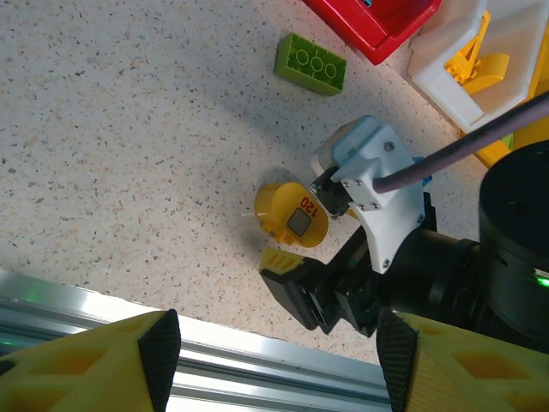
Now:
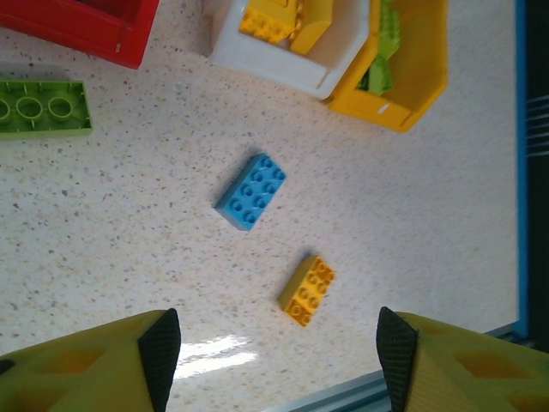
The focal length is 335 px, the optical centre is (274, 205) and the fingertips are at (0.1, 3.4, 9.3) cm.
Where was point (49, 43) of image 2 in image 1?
[329, 30]
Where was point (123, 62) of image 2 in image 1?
[371, 57]
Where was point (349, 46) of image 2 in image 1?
[509, 100]
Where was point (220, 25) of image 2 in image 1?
[432, 57]
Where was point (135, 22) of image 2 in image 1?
[397, 36]
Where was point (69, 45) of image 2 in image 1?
[344, 35]
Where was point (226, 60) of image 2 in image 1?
[426, 81]
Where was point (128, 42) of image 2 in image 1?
[384, 46]
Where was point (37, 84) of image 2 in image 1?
[325, 52]
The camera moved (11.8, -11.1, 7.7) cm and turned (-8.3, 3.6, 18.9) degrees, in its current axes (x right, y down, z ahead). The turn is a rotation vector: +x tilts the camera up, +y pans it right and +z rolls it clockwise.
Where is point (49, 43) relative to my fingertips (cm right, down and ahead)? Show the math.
Same point in image 1: (329, 30)
Lens distortion: small
Corrected for the turn = (329, 30) rotated by (8.3, -3.6, -18.9) degrees = (239, -42)
Parallax in x = 239 - 49 = 190 px
Pixels from centre = 239 - 274 = -35 px
Depth = (focal length * move right - pixels from centre * move ahead) / parallax = (335 * 11.8 - (-35) * 7.7) / 190 = (3953 - (-269.5)) / 190 = 4222.5 / 190 = 22.2 cm
Right of the camera ~ -15.1 cm
Down from the camera ~ -10.9 cm
Offset = (right, down, depth) - fingertips = (-15.1, -10.9, 22.2) - (0.1, 3.4, 9.3) = (-15.2, -14.3, 12.9) cm
Between the fingers? no
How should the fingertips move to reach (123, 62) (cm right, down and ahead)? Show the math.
Same point in image 1: (371, 57)
Lens distortion: small
Corrected for the turn = (371, 57) rotated by (8.3, -3.6, -18.9) degrees = (291, -25)
Parallax in x = 291 - 123 = 168 px
Pixels from centre = 291 - 274 = 17 px
Depth = (focal length * move right - pixels from centre * move ahead) / parallax = (335 * 11.8 - 17 * 7.7) / 168 = (3953 - 130.9) / 168 = 3822.1 / 168 = 22.8 cm
Right of the camera ~ -10.4 cm
Down from the camera ~ -9.8 cm
Offset = (right, down, depth) - fingertips = (-10.4, -9.8, 22.8) - (0.1, 3.4, 9.3) = (-10.5, -13.2, 13.5) cm
Between the fingers? no
